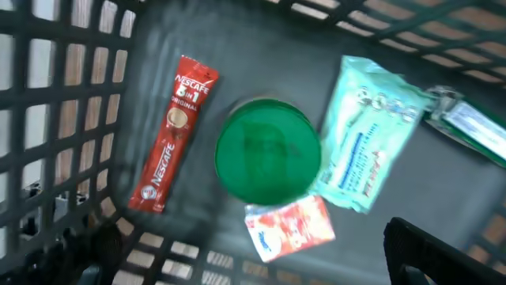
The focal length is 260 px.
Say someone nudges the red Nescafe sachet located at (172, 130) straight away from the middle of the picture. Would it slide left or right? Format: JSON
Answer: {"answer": "left"}
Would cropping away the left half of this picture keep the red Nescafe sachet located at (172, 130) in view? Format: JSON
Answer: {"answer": "no"}
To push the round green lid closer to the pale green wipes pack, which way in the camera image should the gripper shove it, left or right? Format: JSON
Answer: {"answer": "right"}
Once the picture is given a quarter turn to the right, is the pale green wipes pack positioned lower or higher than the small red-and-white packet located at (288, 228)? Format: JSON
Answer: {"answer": "lower"}
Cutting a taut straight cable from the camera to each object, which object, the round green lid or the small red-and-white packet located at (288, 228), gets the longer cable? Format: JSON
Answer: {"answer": "the small red-and-white packet"}
